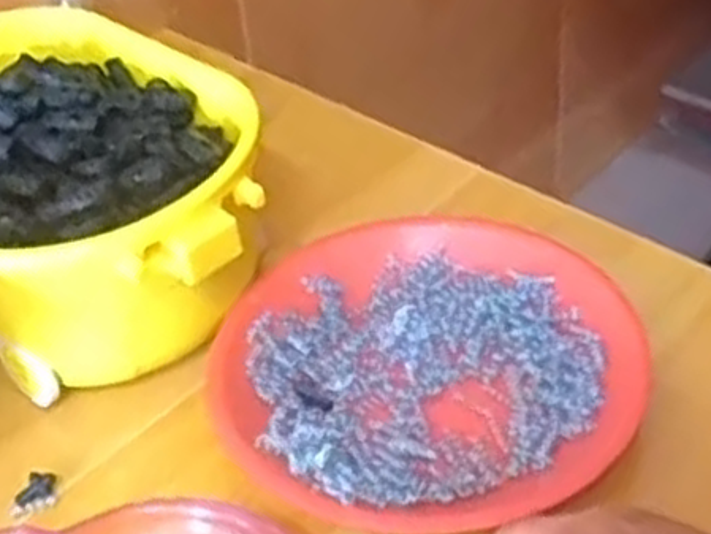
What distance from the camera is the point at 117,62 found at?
0.608 meters

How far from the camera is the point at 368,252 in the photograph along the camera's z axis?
57.0 cm

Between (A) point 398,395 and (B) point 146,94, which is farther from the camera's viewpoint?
(B) point 146,94

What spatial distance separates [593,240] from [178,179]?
8.77 inches

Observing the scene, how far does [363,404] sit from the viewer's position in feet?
1.654

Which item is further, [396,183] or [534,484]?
[396,183]

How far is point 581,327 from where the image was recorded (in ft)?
1.688

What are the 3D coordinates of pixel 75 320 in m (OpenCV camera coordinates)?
(-0.122, 0.023, 0.483)

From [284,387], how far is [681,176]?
3.585 feet

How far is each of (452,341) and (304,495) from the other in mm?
117

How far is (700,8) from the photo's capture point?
153.8cm

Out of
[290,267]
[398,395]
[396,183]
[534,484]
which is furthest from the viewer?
[396,183]

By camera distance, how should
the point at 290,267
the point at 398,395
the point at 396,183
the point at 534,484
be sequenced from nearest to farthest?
1. the point at 534,484
2. the point at 398,395
3. the point at 290,267
4. the point at 396,183

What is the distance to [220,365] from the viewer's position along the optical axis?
510mm

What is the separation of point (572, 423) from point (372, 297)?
12.6cm

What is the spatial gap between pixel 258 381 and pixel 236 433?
3.9 centimetres

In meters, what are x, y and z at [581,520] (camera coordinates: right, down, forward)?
(0.076, 0.085, 0.368)

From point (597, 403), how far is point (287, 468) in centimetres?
13.7

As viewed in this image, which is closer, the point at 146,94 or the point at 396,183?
the point at 146,94

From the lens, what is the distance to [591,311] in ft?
1.695

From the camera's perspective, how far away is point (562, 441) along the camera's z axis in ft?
1.546

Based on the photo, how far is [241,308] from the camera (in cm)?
54.0

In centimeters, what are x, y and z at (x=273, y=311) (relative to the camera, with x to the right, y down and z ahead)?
(-4.0, 2.2, 54.1)
